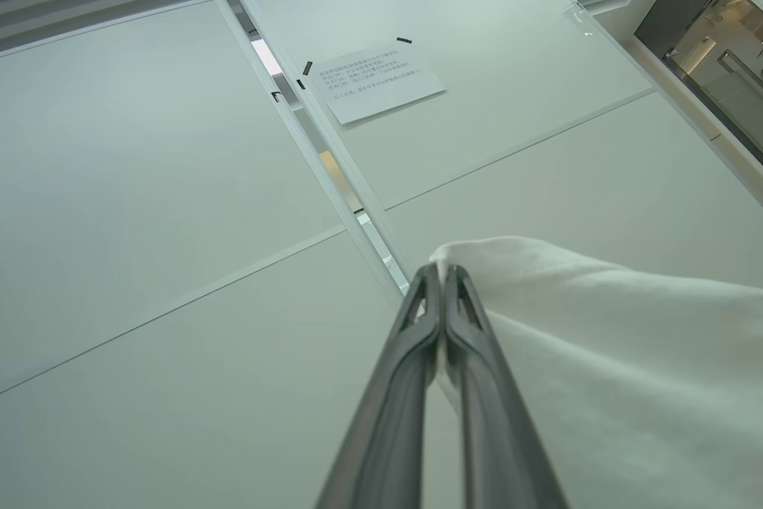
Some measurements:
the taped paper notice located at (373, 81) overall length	245 mm
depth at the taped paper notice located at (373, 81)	747 mm
